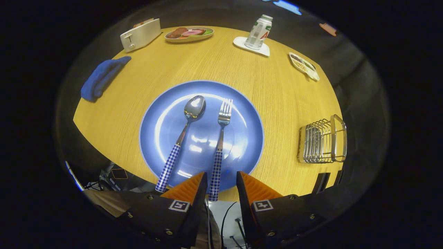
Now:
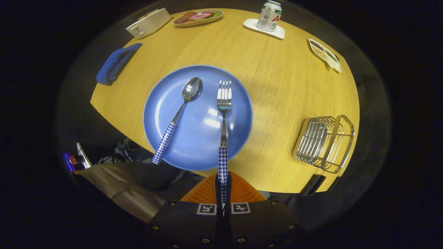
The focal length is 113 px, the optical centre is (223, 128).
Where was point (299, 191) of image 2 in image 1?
[311, 191]
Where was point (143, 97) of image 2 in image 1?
[135, 116]
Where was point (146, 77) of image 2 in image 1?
[138, 94]
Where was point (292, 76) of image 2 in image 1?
[283, 91]
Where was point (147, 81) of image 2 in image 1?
[140, 99]
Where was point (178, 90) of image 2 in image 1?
[178, 109]
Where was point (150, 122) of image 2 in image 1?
[148, 146]
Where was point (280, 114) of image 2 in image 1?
[281, 127]
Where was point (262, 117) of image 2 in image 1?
[267, 131]
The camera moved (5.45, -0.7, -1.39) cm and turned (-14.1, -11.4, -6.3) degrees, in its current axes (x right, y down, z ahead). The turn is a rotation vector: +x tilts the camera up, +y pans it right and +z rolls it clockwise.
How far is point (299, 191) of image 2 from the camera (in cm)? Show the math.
Same point in image 1: (311, 191)
Lens distortion: too large to triangulate
Estimated depth ≈ 19.3 cm
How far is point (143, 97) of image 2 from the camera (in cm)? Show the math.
Same point in image 1: (135, 116)
Lens distortion: too large to triangulate
Estimated depth ≈ 21.1 cm
